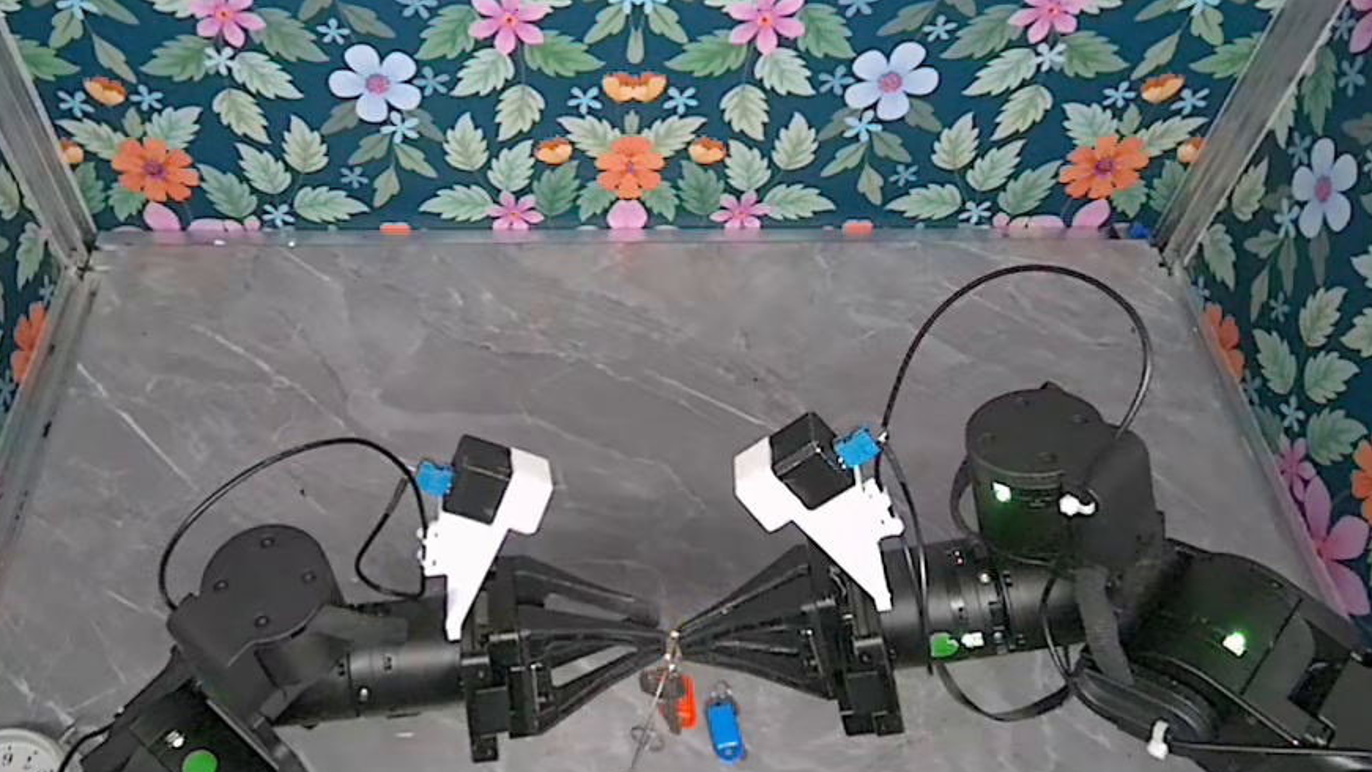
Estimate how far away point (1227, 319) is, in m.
1.197
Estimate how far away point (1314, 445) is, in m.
1.063
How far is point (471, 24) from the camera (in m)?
1.073
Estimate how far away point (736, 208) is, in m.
1.251
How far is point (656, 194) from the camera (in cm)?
123.0
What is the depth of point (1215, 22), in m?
1.074
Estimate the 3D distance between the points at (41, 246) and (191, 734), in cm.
83.9
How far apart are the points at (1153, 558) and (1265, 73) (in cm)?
77.4
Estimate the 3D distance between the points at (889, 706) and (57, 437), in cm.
83.5
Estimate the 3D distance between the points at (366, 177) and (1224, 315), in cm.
90.7
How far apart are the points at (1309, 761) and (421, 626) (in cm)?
38.2
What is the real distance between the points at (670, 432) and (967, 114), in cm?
44.4
